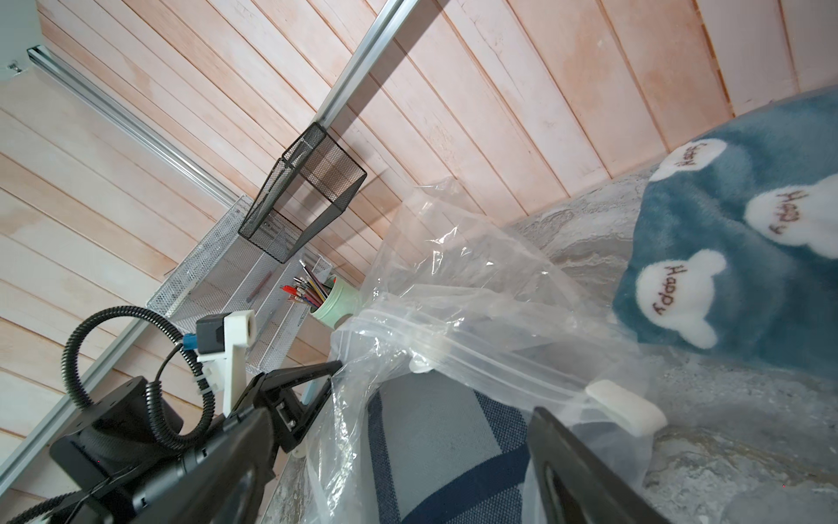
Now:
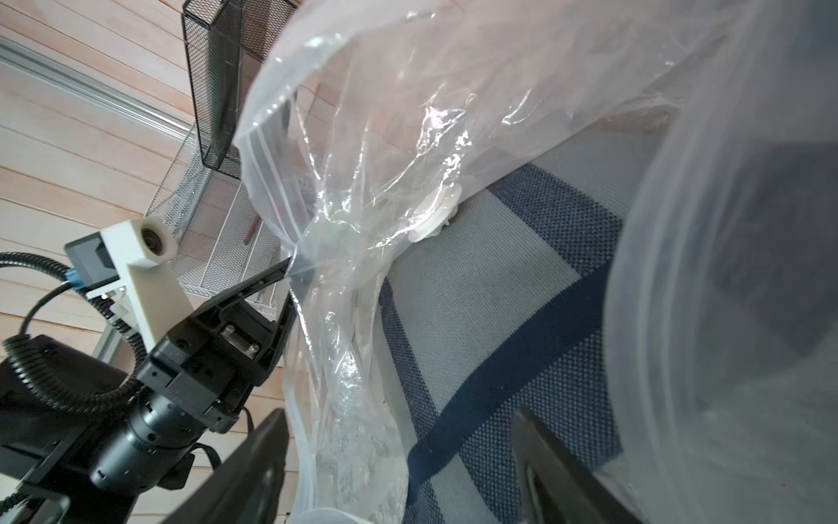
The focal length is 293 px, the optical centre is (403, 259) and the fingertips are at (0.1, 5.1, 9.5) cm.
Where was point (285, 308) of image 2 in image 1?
[320, 397]
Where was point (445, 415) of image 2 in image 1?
[405, 521]
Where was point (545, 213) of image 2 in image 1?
[491, 402]
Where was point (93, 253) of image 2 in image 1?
[213, 331]
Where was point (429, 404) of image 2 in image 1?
[395, 510]
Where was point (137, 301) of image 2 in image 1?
[230, 371]
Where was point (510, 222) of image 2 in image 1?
[470, 397]
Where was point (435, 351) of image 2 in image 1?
[406, 470]
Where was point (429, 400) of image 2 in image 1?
[395, 507]
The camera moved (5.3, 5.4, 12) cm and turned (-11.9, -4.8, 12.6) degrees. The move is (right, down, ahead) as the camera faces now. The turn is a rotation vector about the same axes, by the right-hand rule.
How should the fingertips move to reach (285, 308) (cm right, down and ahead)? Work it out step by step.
Match in image 1: (320, 397)
Lens distortion: small
Corrected for the turn = (320, 397) rotated by (11.9, 4.8, -12.6) degrees = (374, 338)
Parallax in x = 374 − 285 = 89 px
Pixels from centre = 374 − 403 = -29 px
Depth = (focal length × move right − pixels from centre × move ahead) / parallax = (293 × 5.3 − (-29) × 12) / 89 = (1552.9 − (-348)) / 89 = 1900.9 / 89 = 21.4 cm
Right of the camera ≈ -8.6 cm
Down from the camera ≈ 3.3 cm
Offset = (right, down, depth) − fingertips = (-8.6, 3.3, 21.4) − (0.1, 5.1, 9.5) = (-8.7, -1.8, 11.9) cm
Between the fingers? no
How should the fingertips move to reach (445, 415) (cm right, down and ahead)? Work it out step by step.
Match in image 1: (405, 521)
Lens distortion: small, but non-square pixels can throw off triangulation
Estimated depth ≈ 19.7 cm
Right of the camera ≈ 2.8 cm
Down from the camera ≈ 9.8 cm
Offset = (right, down, depth) − fingertips = (2.8, 9.8, 19.7) − (0.1, 5.1, 9.5) = (2.7, 4.7, 10.2) cm
Between the fingers? no
